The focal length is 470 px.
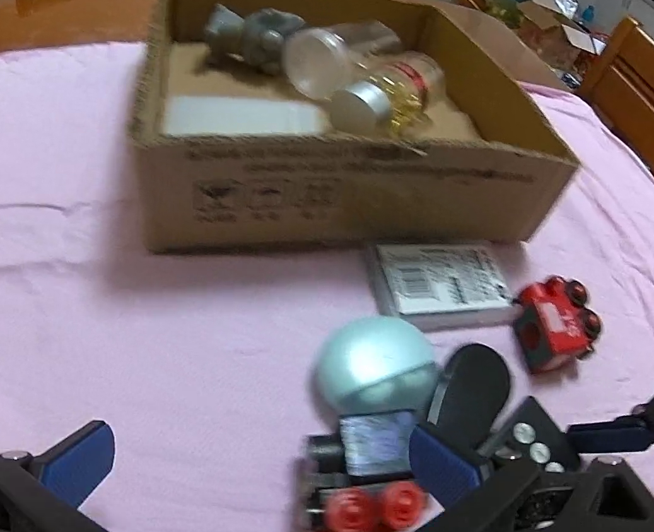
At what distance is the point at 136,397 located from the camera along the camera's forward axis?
0.189 meters

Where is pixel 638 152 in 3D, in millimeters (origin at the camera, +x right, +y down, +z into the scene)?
(448, -171, 548)

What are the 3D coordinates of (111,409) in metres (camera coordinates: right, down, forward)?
(-0.093, 0.062, 0.183)

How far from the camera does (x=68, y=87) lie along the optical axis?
0.321 meters

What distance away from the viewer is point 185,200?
213 millimetres

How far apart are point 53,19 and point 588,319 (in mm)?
566

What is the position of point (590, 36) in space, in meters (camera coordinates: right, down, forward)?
(1.950, -1.687, 2.716)

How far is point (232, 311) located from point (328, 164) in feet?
0.280

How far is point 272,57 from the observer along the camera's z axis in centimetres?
33.0

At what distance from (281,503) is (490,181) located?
194 millimetres

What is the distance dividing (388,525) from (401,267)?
0.139 metres

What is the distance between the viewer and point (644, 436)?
0.177 m

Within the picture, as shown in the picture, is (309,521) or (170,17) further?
(170,17)

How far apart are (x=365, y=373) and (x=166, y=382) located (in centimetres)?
8.9

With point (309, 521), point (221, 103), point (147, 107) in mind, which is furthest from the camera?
point (221, 103)

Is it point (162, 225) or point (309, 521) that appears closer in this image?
point (309, 521)

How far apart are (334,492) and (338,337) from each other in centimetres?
7.3

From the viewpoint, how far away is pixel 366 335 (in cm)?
21.4

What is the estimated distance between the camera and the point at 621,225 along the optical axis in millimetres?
355

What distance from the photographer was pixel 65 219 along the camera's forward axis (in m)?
0.240

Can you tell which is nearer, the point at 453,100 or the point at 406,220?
the point at 406,220

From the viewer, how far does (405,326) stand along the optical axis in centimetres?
22.3

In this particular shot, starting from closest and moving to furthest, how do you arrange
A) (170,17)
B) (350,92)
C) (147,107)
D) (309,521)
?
(309,521) < (147,107) < (350,92) < (170,17)
